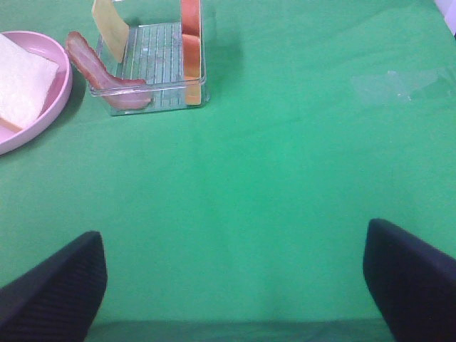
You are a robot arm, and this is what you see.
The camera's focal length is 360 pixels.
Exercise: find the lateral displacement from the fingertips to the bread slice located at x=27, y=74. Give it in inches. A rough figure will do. 10 inches left
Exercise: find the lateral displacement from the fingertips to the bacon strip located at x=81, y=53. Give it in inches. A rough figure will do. 6 inches left
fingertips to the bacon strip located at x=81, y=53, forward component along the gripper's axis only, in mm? 303 millimeters
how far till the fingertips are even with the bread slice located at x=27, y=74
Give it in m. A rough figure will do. 0.36 meters
